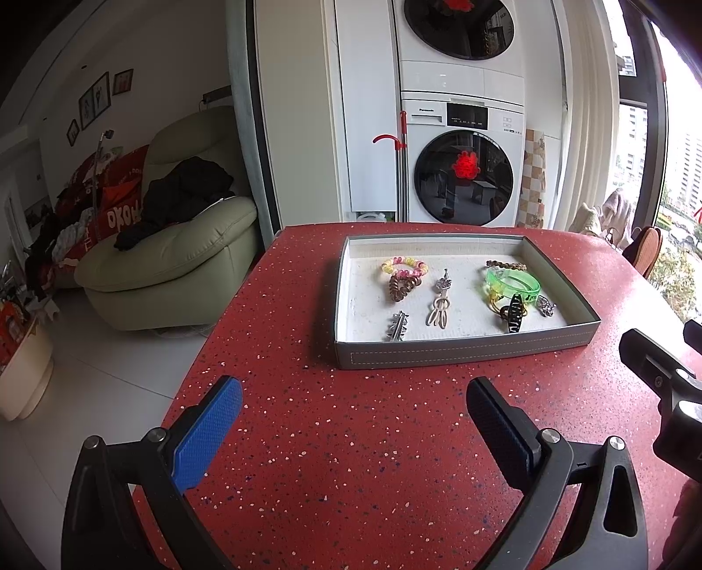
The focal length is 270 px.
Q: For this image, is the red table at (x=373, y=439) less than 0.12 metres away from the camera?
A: no
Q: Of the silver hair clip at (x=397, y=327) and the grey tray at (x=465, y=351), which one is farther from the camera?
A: the silver hair clip
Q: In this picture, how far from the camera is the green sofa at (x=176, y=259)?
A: 78.7 centimetres
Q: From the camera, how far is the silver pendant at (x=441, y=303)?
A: 29.7 centimetres
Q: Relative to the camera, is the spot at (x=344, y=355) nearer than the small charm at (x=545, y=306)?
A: yes
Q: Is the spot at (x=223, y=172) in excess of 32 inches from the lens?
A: yes
